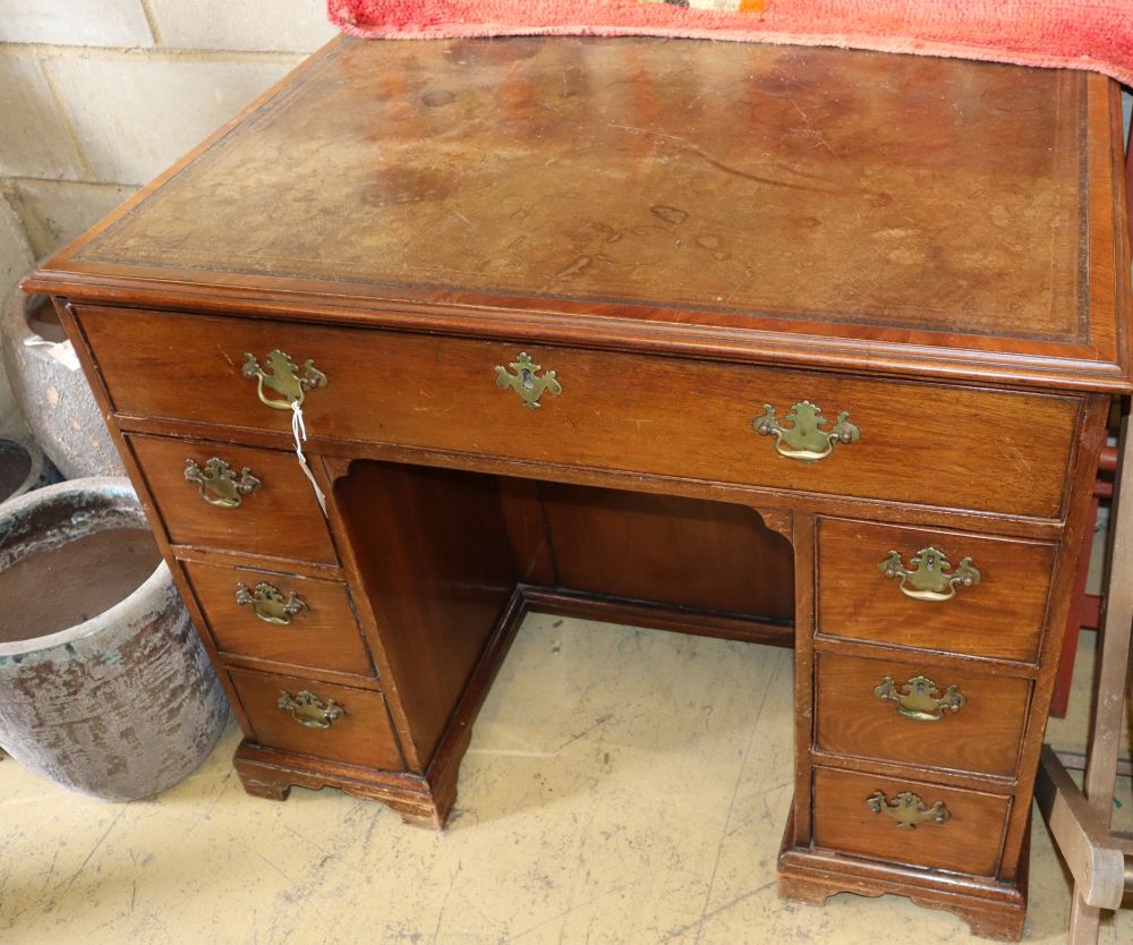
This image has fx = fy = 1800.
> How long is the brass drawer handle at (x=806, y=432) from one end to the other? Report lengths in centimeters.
9.3 cm
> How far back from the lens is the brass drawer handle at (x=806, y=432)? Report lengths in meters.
1.525 m
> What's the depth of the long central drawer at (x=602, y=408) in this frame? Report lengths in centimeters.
157.3 cm
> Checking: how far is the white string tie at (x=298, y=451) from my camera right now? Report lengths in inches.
67.2 in
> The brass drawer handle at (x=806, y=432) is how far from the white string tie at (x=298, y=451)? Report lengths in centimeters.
49.1 cm
